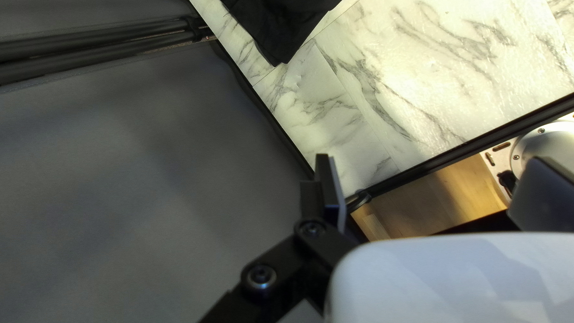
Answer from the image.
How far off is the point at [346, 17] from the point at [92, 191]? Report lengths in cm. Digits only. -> 47
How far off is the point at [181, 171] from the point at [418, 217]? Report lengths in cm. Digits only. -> 49
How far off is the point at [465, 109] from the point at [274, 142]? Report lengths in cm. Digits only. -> 35
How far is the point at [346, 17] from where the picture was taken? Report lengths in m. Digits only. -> 0.56
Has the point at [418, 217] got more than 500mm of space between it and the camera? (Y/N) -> Y
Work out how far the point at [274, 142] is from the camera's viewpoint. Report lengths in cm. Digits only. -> 67
